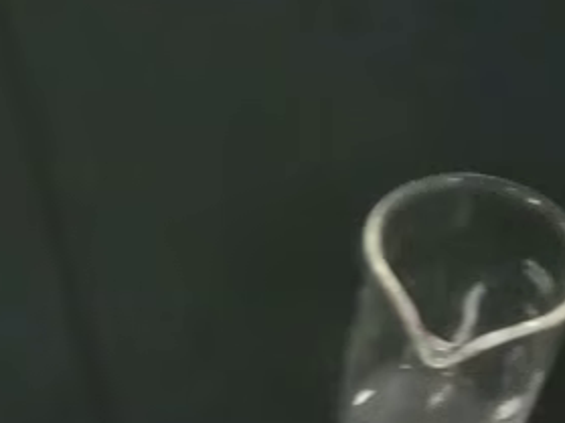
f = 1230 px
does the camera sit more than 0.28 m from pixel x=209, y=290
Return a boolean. true
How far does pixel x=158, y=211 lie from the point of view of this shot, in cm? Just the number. 52.3
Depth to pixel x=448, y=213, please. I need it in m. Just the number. 0.448
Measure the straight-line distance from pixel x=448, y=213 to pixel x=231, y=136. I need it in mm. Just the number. 143
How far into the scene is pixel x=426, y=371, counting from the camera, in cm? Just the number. 40.0
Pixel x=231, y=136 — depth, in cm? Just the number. 56.0
